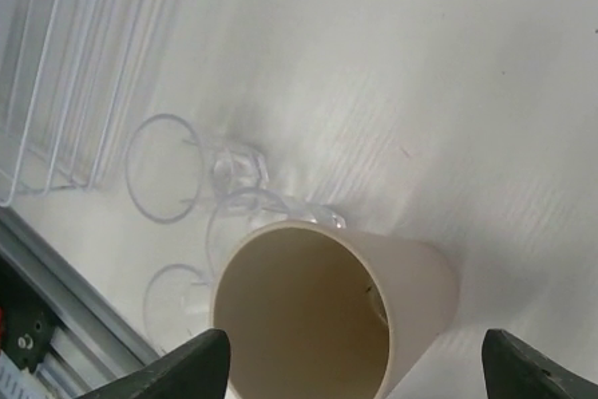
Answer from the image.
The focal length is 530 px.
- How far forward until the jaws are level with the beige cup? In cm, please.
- About 9.0 centimetres.
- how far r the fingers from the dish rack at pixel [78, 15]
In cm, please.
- About 42.8 centimetres.
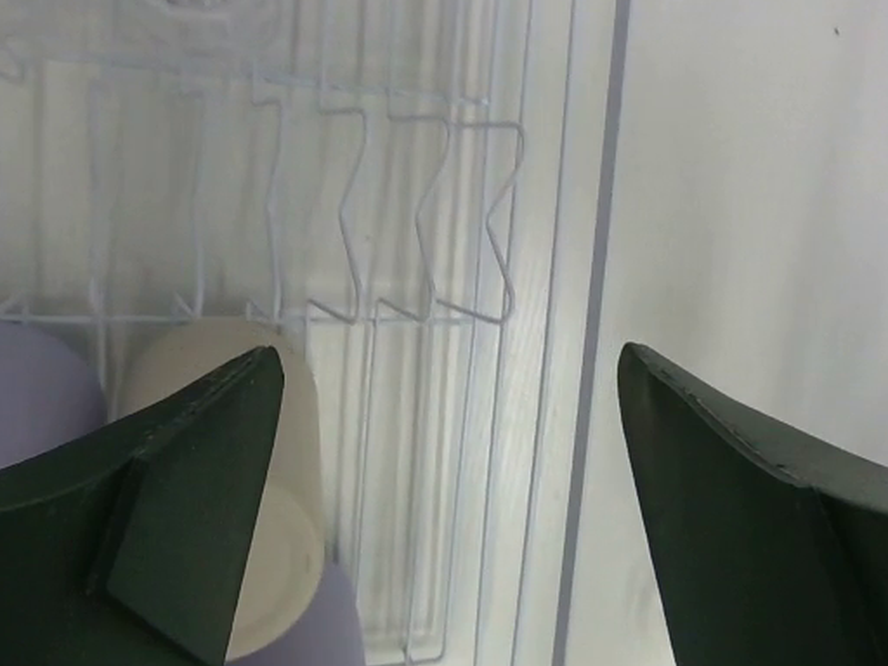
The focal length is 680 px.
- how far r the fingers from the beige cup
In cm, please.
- About 8.7 centimetres.
